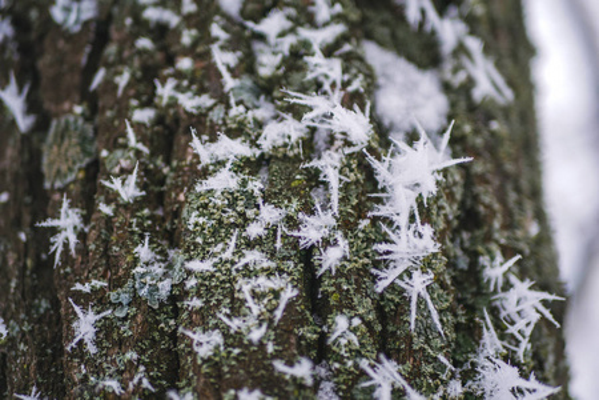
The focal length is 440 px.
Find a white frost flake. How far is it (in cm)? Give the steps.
Position in the image: (64, 228)
Opposite edges: (55, 267), (65, 195)
Apparent span = √((65 - 55)² + (267 - 195)²) = 73 px
Real span ≈ 1.9 cm
Distance = focal length · real span / apparent span = 440 · 1.9 / 73 = 11.5 cm
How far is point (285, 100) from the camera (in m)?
0.118
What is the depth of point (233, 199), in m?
0.107
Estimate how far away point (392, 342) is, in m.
0.101
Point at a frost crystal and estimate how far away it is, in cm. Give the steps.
Position in the image: (334, 118)
Opposite edges: (286, 92), (370, 134)
Apparent span = √((370 - 286)² + (134 - 92)²) = 94 px
Real span ≈ 2.4 cm
Distance = focal length · real span / apparent span = 440 · 2.4 / 94 = 11.2 cm
